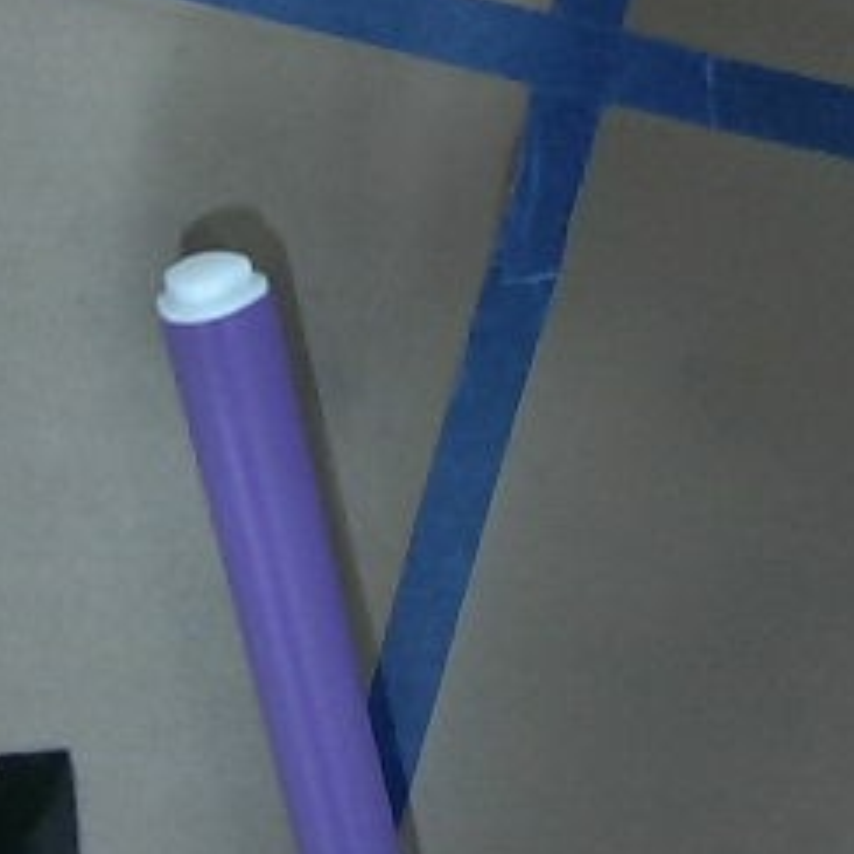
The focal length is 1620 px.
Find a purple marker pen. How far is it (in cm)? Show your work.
Location: (222, 316)
Endpoints: (249, 659), (351, 634)
Apparent span = √((351 − 249)² + (659 − 634)²) = 105 px
Real span ≈ 1.5 cm
Depth = focal length × real span ÷ apparent span = 1620 × 1.5 ÷ 105 = 23.1 cm
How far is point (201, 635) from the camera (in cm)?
24.1
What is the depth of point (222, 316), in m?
0.214
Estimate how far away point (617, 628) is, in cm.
24.2
